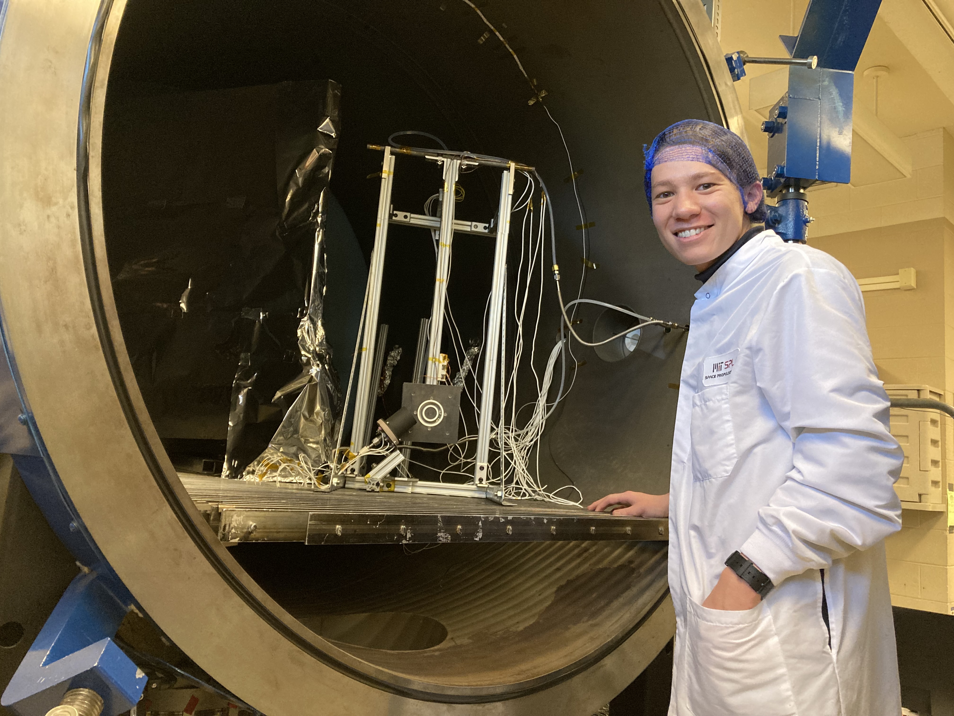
What depth does the camera see the vertical aluminum rail at (494, 327) at?
A) 0.50 meters
B) 0.99 meters
C) 1.95 meters
D) 0.25 meters
=> C)
What distance separates the white wire bundle at (510, 428) from the camera?
A) 4.01 meters
B) 2.14 meters
C) 7.52 meters
D) 14.11 meters
=> B)
Next, the distance between the crumpled aluminum foil at (318, 371) and the vertical aluminum rail at (494, 327).
A) 0.49 meters
B) 0.83 meters
=> A)
Could you tell me how far apart the surface at (249, 220) and the white wire bundle at (510, 428) really are?
A) 1.31 meters
B) 2.25 meters
C) 3.87 meters
D) 0.76 meters
=> D)
Say the depth of the crumpled aluminum foil at (318, 371).
A) 3.63 meters
B) 2.22 meters
=> B)
Give an estimate of the distance between the surface at (509, 58) and the surface at (311, 409).
A) 4.79 meters
B) 1.55 meters
C) 2.72 meters
D) 0.88 meters
=> D)
Give me the depth of the surface at (311, 409).
A) 3.31 meters
B) 1.44 meters
C) 5.03 meters
D) 2.18 meters
=> D)
